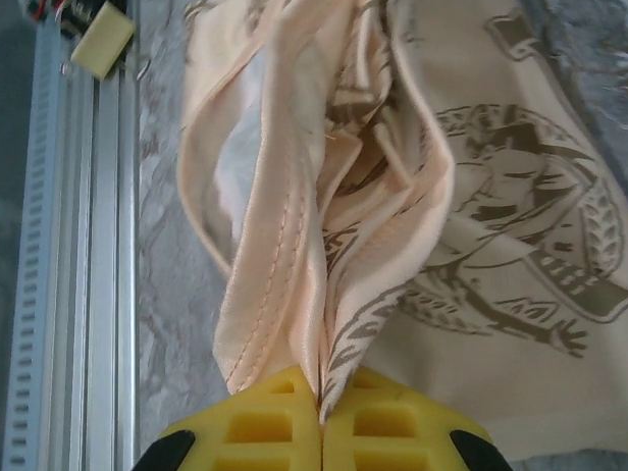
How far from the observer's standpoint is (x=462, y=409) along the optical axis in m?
0.147

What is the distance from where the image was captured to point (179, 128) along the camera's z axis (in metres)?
0.270

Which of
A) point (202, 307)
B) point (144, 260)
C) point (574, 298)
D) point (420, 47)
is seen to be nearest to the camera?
point (574, 298)

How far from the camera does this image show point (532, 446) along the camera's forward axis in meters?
0.144

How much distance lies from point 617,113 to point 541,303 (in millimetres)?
85

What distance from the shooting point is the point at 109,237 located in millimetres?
280

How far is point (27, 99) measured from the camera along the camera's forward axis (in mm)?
367

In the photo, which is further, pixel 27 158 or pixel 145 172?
pixel 27 158

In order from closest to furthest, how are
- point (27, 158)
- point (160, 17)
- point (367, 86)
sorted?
point (367, 86) → point (160, 17) → point (27, 158)

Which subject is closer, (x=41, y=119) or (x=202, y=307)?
(x=202, y=307)

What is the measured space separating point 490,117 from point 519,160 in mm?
23

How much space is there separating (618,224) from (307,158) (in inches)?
5.00

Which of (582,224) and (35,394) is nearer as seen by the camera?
(582,224)

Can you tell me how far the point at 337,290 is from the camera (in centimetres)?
8.4

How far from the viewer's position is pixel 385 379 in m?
0.082

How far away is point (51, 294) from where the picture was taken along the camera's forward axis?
0.972 feet

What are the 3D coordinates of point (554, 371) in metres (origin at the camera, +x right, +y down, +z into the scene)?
(0.087, 0.050, 0.143)

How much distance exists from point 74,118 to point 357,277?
0.337 meters

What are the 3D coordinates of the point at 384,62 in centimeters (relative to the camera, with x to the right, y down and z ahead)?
(2.0, -5.0, 11.4)

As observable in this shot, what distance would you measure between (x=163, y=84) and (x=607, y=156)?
0.272 meters

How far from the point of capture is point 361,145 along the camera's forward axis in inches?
4.35

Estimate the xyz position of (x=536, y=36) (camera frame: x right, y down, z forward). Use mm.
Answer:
(99, -89, 175)

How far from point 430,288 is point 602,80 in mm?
114
